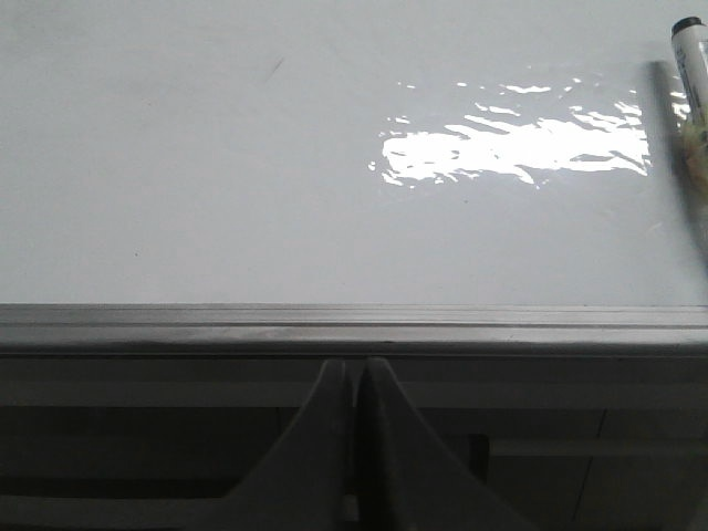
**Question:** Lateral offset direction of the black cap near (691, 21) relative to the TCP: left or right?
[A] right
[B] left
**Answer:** A

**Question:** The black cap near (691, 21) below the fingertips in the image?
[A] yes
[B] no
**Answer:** B

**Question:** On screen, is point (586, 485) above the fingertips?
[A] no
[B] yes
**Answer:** A

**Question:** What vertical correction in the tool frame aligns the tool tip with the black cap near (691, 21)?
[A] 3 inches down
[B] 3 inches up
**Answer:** B

